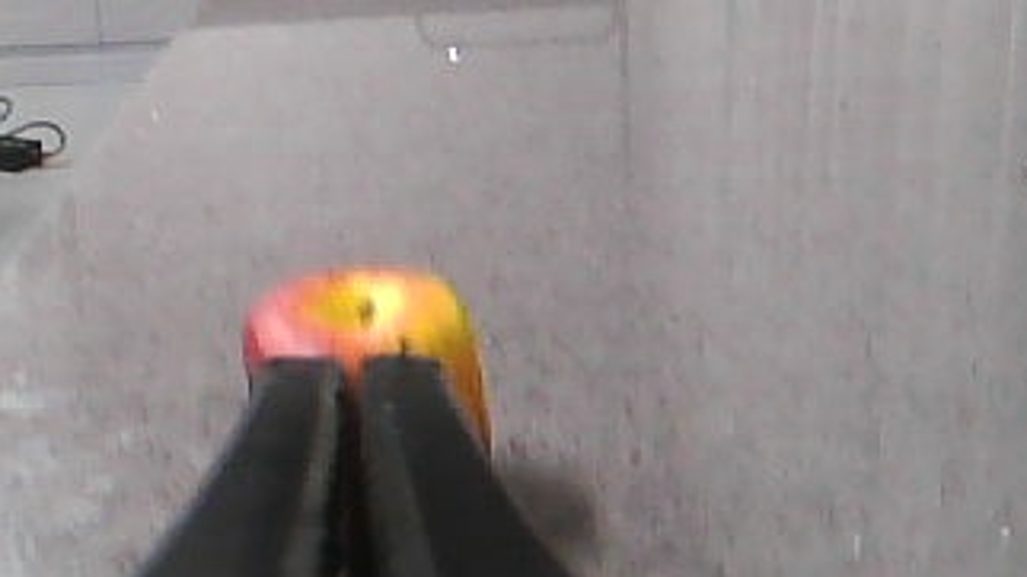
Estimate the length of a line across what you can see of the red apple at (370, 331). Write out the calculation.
Actual size ~ 6.5 cm
Opposite edges: (263, 297), (479, 367)
Size in pixels = sqrt((479 - 263)**2 + (367 - 297)**2) = 227 px
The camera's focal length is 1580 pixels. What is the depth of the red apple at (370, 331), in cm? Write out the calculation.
Distance from the camera = focal length * actual size / size in pixels = 1580 * 6.5 / 227 = 45.2 cm
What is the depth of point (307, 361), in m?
0.122
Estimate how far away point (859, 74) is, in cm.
84.8
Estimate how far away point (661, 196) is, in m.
0.688
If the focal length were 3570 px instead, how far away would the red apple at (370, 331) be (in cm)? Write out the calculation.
Distance from the camera = focal length * actual size / size in pixels = 3570 * 6.5 / 227 = 102.2 cm
